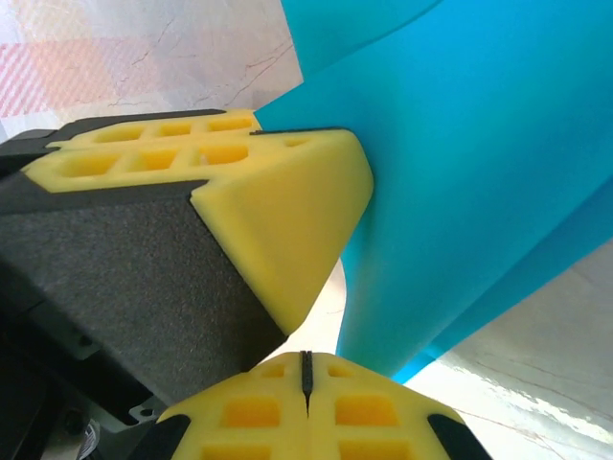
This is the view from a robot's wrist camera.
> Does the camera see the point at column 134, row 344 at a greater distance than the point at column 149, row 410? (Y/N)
N
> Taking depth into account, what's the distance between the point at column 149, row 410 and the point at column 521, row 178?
3.7 inches
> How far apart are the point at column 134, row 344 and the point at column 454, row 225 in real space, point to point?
It comes to 2.5 inches.
